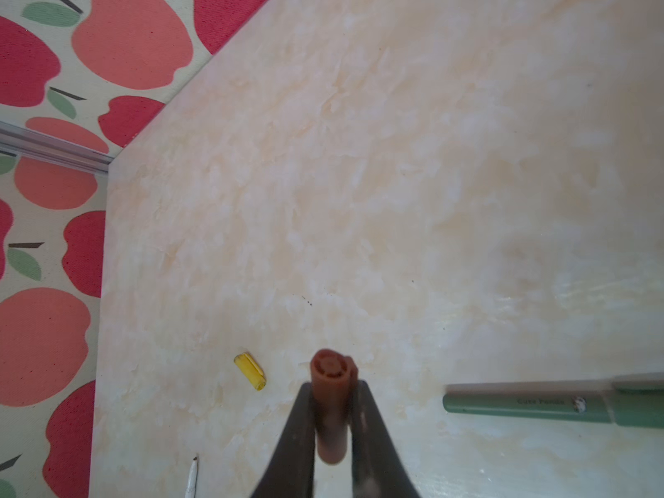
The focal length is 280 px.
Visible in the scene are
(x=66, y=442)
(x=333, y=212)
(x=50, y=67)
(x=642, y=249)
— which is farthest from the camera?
(x=66, y=442)

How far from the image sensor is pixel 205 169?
387 millimetres

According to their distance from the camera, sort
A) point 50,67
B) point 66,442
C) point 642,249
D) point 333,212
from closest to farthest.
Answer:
point 642,249, point 333,212, point 50,67, point 66,442

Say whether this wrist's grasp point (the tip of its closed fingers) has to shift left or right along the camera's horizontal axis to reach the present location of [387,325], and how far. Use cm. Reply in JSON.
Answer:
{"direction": "right", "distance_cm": 4.4}

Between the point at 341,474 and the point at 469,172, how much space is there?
0.778ft

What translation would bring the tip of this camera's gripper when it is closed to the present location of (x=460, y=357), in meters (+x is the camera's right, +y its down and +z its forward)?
(0.086, 0.020, 0.090)

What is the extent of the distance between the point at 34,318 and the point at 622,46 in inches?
32.60

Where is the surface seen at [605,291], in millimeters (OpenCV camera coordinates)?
(146, 21, 150)

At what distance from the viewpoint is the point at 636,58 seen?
0.490 ft

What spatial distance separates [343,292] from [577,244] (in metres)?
0.16

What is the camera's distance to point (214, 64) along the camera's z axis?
1.316 feet

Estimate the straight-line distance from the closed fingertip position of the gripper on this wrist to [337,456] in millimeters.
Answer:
20

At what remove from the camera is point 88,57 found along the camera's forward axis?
42.3 cm

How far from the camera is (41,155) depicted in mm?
562

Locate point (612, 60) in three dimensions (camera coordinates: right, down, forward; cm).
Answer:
(16.1, -10.1, 15.5)

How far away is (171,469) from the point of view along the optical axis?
14.16 inches

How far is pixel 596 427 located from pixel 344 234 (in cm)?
18.8

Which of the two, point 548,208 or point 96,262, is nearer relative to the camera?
point 548,208

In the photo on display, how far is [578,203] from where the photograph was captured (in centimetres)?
15.9

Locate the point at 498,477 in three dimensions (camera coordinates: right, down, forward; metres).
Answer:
(0.098, 0.126, 0.171)

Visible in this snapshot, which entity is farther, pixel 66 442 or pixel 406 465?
pixel 66 442

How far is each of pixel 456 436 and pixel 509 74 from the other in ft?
0.74

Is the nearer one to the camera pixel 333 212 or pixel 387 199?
pixel 387 199

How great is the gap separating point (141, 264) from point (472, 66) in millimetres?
522

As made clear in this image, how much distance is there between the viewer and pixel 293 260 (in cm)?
27.9

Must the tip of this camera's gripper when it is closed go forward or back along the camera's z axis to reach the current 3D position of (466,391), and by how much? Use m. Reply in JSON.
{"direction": "forward", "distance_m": 0.087}

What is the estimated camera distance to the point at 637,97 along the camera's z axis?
5.84 inches
